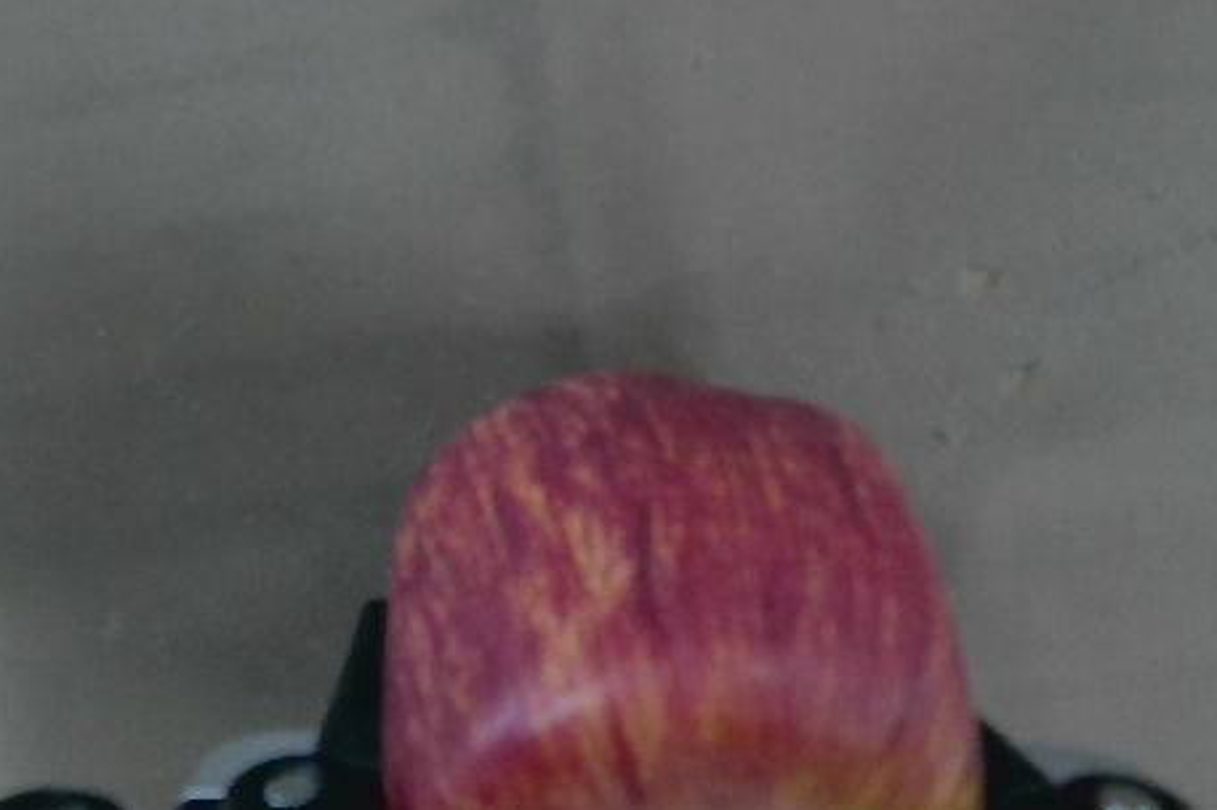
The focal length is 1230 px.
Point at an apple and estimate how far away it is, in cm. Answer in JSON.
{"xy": [677, 691], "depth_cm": 9.4}
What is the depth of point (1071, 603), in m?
0.15
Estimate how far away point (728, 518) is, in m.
0.10
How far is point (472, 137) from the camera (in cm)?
14.1
